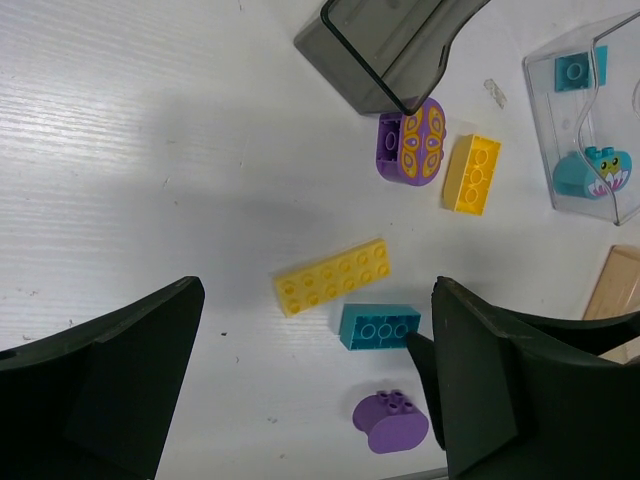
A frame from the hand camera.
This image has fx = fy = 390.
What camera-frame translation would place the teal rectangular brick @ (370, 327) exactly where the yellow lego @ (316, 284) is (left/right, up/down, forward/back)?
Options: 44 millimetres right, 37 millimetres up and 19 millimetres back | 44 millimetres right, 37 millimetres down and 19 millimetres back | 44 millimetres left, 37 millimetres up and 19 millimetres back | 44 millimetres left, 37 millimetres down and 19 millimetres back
44 millimetres left, 37 millimetres up and 19 millimetres back
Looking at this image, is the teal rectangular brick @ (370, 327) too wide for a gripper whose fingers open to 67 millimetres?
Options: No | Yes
No
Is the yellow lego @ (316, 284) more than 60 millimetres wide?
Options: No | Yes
No
